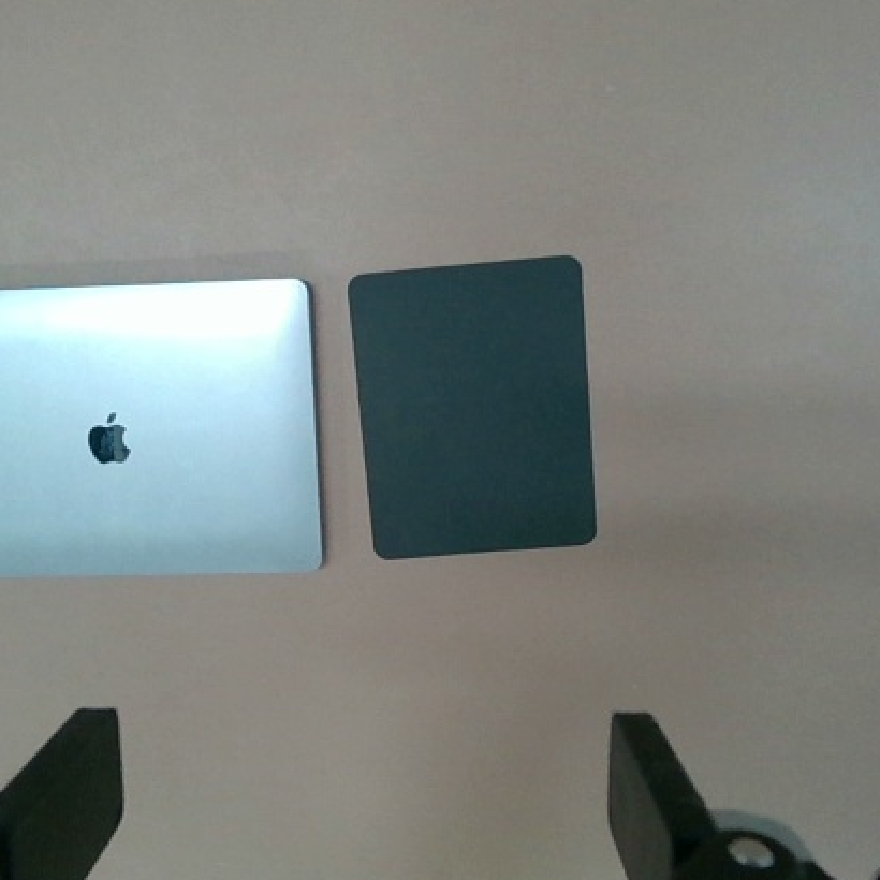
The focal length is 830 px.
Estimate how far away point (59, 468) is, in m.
0.605
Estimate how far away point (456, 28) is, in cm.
55.9
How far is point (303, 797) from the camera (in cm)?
65.0
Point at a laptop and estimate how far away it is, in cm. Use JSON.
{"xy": [112, 430], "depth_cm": 59.9}
